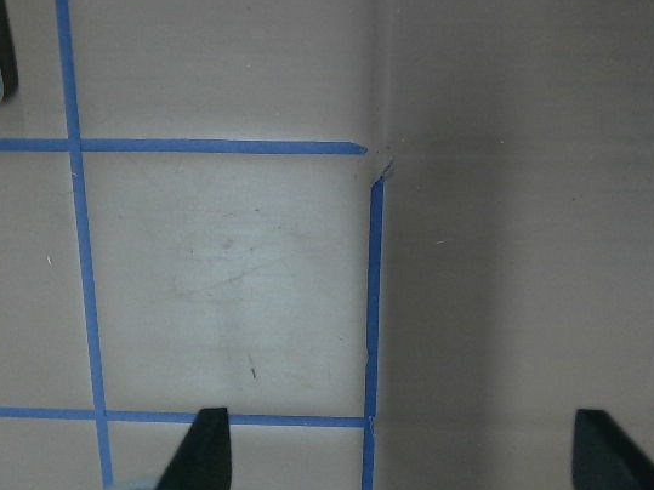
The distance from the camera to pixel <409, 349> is 47.3 centimeters.
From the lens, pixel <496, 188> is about 43.8 centimeters away.
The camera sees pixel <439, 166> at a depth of 43.6 centimeters.
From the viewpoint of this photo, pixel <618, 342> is 46.1 centimeters away.
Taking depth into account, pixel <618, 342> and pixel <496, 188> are 16.8 centimeters apart.
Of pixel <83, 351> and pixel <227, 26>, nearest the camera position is pixel <227, 26>.
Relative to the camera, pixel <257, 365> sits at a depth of 48.3 centimeters.
